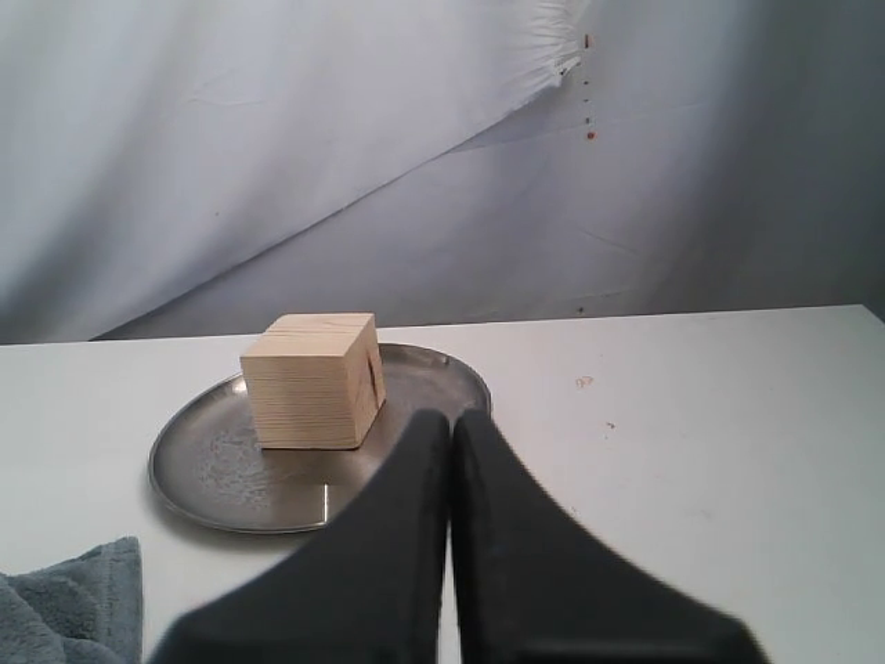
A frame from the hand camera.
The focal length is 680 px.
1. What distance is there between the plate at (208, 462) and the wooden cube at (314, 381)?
10.6 centimetres
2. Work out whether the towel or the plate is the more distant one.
The plate
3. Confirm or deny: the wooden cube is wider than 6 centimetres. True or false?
True
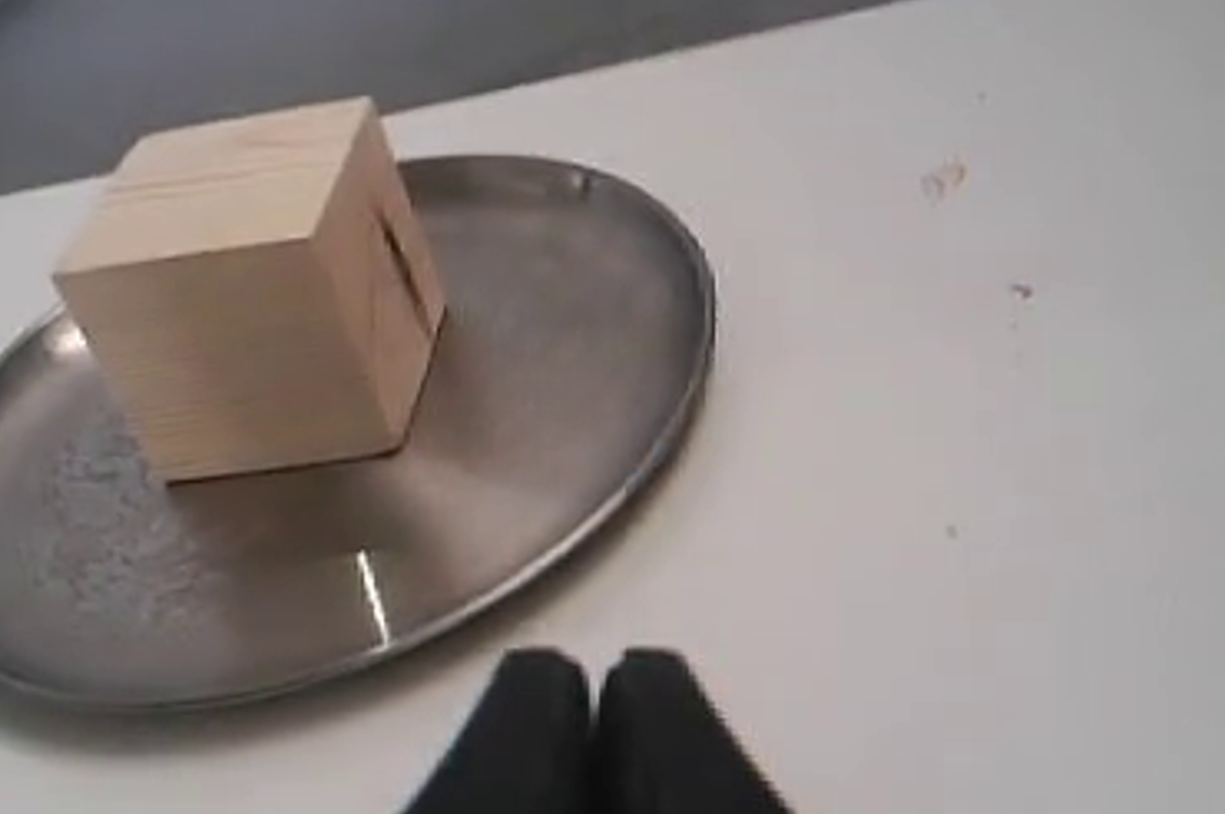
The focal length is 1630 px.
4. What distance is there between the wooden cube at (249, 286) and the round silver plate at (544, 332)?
10.4 centimetres
